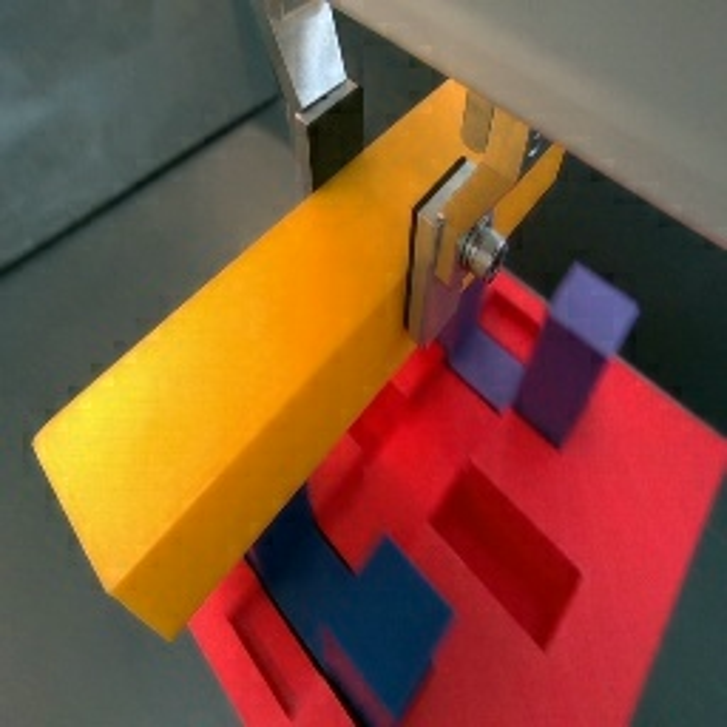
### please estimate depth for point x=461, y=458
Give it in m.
0.234 meters or so.

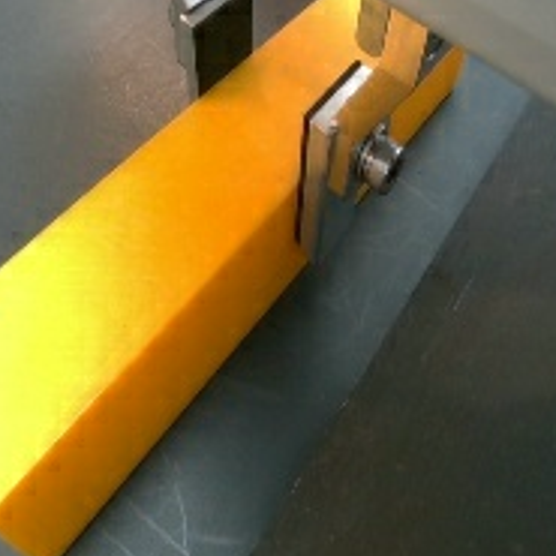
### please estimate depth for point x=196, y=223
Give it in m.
0.111 meters or so.

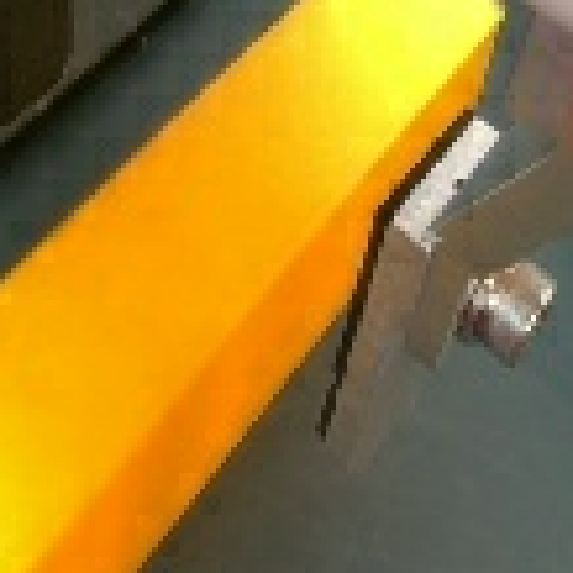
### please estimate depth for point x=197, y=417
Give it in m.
0.152 meters or so.

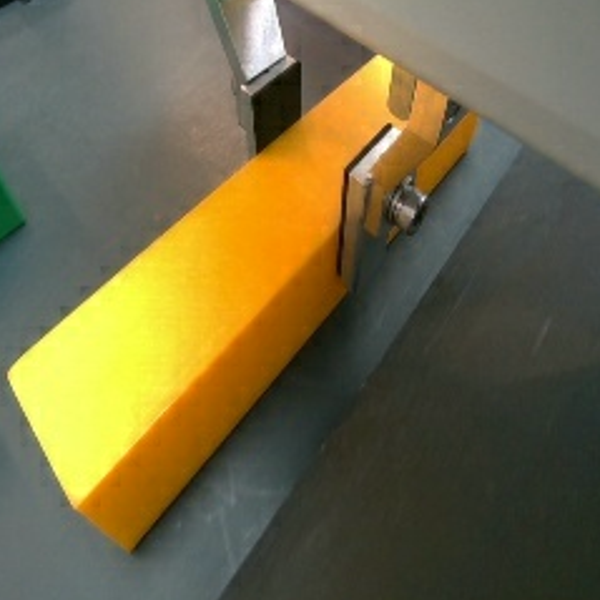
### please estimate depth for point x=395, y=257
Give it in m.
0.168 meters or so.

